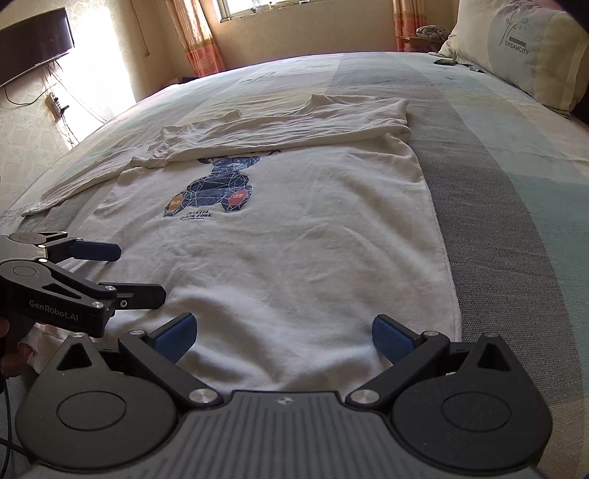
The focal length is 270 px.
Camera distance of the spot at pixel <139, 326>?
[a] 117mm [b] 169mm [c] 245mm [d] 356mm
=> b
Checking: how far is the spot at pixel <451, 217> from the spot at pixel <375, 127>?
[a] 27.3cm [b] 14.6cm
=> b
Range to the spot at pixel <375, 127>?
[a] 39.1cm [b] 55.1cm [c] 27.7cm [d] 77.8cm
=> c
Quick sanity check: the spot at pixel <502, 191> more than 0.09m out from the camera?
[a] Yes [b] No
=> a
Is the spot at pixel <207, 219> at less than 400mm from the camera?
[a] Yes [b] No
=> a
